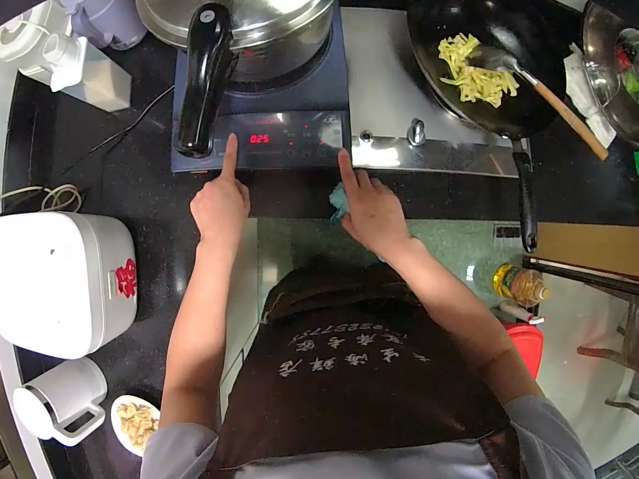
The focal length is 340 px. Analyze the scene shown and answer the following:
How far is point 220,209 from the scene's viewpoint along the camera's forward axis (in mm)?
451

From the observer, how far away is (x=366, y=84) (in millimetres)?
645

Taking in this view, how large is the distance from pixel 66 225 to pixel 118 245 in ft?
0.45

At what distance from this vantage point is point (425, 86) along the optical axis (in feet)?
2.11

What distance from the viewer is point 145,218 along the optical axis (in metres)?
0.67

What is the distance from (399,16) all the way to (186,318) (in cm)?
73.2

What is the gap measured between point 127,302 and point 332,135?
0.51 meters

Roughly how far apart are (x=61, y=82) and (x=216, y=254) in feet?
1.54

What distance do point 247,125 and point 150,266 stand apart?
387mm

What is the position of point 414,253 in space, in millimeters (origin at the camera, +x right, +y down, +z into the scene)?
(127, 19, 439)

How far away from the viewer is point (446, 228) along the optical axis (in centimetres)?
149.3

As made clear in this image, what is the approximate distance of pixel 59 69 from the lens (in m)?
0.43

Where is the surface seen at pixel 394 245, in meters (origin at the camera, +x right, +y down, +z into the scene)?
(0.100, 0.008, 0.443)

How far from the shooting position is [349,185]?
0.49m

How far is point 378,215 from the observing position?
45.7 cm

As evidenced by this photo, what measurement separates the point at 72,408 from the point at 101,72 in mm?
767

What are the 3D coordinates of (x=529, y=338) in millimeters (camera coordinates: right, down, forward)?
(927, 418, 1202)

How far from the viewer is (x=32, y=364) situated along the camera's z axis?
23.28 inches
